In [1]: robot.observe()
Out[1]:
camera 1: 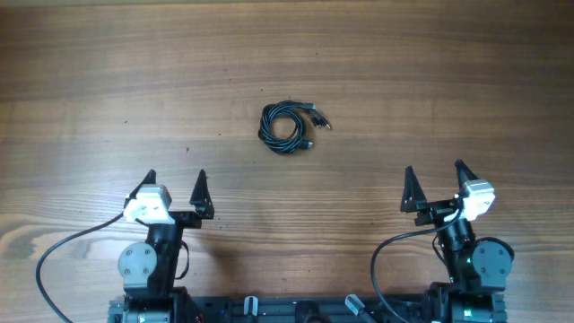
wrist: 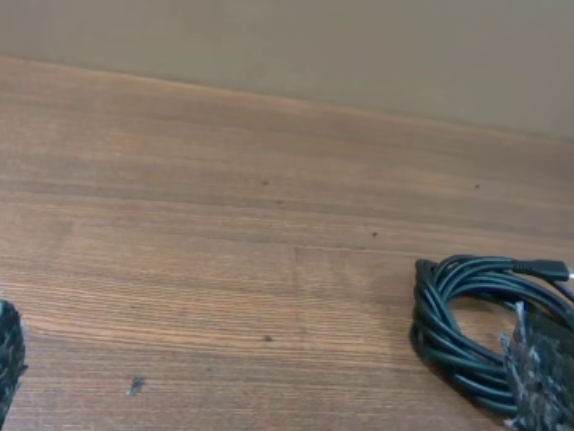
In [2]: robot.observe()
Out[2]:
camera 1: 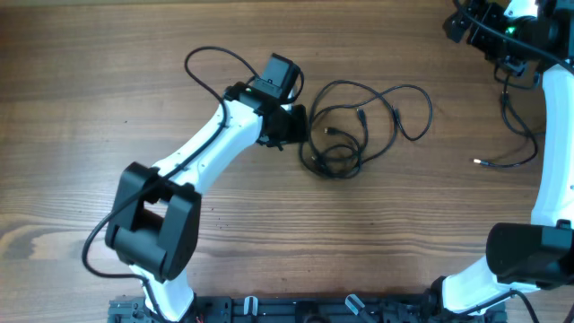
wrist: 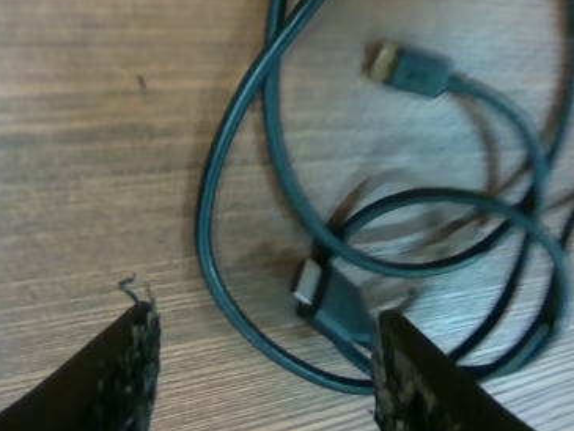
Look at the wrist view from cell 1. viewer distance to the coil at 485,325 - 35.5cm
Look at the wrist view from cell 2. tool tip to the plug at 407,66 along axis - 9.8cm
